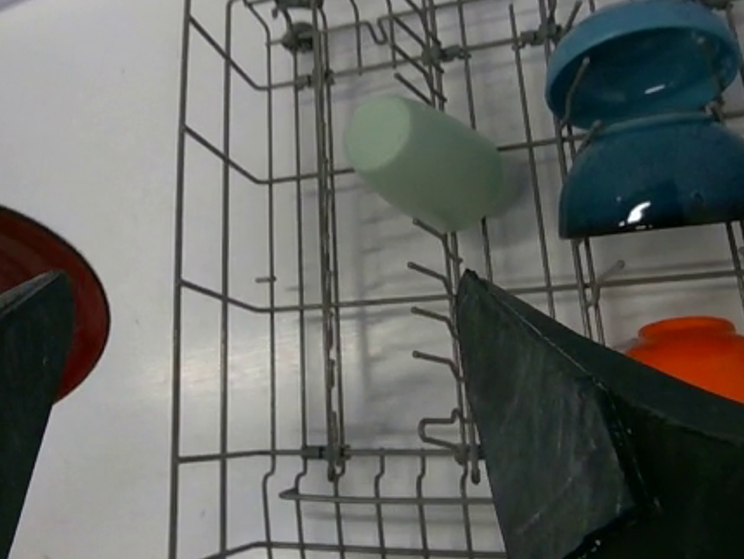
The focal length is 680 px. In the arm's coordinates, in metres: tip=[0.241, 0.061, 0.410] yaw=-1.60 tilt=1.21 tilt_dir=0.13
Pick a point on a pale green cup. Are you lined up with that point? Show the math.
Pale green cup: pixel (434, 169)
Where the gripper would land if lowered vertically: (496, 385)
Offset right in the image ≈ -0.013 m
Offset up in the image ≈ 0.127 m
Image right, in the arm's axes = (cos(yaw), sin(yaw)) = (cos(-1.60), sin(-1.60)) = (-0.029, -1.000)
Image up, in the arm's axes = (-sin(yaw), cos(yaw)) = (1.000, -0.029)
Move = offset right · image right + offset up · image up = -0.013 · (-0.029, -1.000) + 0.127 · (1.000, -0.029) = (0.127, 0.009) m
Target = tip + move = (0.241, 0.061) + (0.127, 0.009) = (0.368, 0.070) m
Length of the move = √(0.127² + 0.009²) = 0.127 m
Lined up (within 0.02 m)? 0.127 ≥ 0.02, so no
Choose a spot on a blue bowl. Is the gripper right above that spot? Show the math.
Blue bowl: pixel (673, 169)
Where the gripper would land if lowered vertically: (496, 385)
Offset right in the image ≈ 0.119 m
Offset up in the image ≈ 0.108 m
Image right, in the arm's axes = (cos(yaw), sin(yaw)) = (cos(-1.60), sin(-1.60)) = (-0.029, -1.000)
Image up, in the arm's axes = (-sin(yaw), cos(yaw)) = (1.000, -0.029)
Move = offset right · image right + offset up · image up = 0.119 · (-0.029, -1.000) + 0.108 · (1.000, -0.029) = (0.105, -0.122) m
Target = tip + move = (0.241, 0.061) + (0.105, -0.122) = (0.346, -0.061) m
Length of the move = √(0.105² + (-0.122)²) = 0.161 m
Lined up (within 0.02 m)? 0.161 ≥ 0.02, so no
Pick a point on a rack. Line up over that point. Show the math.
Rack: pixel (330, 464)
Where the gripper would land if lowered vertically: (496, 385)
Offset right in the image ≈ -0.116 m
Offset up in the image ≈ -0.055 m
Image right, in the arm's axes = (cos(yaw), sin(yaw)) = (cos(-1.60), sin(-1.60)) = (-0.029, -1.000)
Image up, in the arm's axes = (-sin(yaw), cos(yaw)) = (1.000, -0.029)
Move = offset right · image right + offset up · image up = -0.116 · (-0.029, -1.000) + (-0.055) · (1.000, -0.029) = (-0.052, 0.118) m
Target = tip + move = (0.241, 0.061) + (-0.052, 0.118) = (0.189, 0.179) m
Length of the move = √((-0.052)² + 0.118²) = 0.129 m
Lined up already (within 0.02 m)? 0.129 ≥ 0.02, so no
